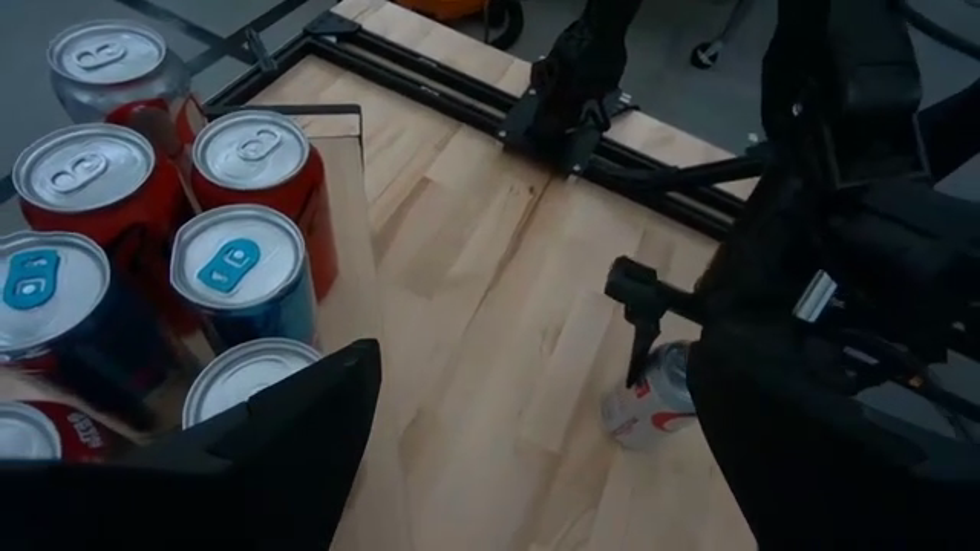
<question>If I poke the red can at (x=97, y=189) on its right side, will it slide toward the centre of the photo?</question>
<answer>no</answer>
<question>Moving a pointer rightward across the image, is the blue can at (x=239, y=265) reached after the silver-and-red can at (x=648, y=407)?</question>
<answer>no</answer>
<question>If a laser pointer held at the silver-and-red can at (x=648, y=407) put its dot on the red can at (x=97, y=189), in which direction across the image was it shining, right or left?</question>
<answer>left</answer>
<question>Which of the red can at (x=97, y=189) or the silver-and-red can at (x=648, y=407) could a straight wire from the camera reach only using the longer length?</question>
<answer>the silver-and-red can</answer>
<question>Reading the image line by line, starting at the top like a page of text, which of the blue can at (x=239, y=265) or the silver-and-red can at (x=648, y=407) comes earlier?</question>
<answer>the blue can</answer>
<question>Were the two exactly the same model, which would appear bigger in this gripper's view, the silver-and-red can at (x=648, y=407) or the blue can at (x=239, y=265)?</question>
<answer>the blue can</answer>
